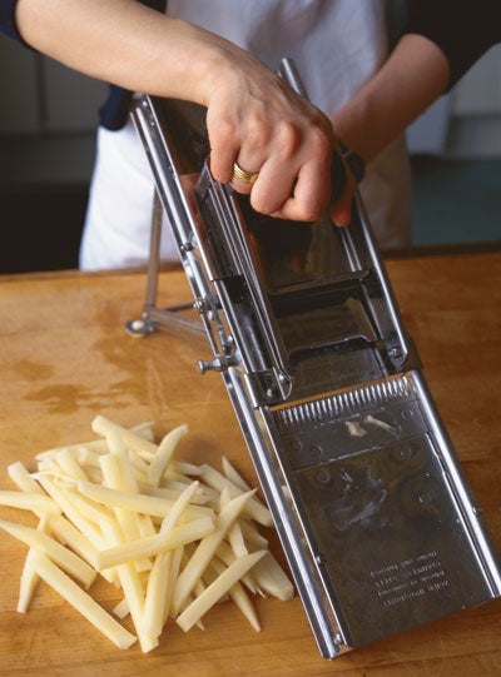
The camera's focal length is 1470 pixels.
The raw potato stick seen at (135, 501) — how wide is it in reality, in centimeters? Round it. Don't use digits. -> One centimetre
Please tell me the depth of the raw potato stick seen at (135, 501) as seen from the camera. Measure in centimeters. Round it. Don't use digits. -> Eighty-seven centimetres
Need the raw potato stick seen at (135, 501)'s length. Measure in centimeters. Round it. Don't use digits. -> Eight centimetres
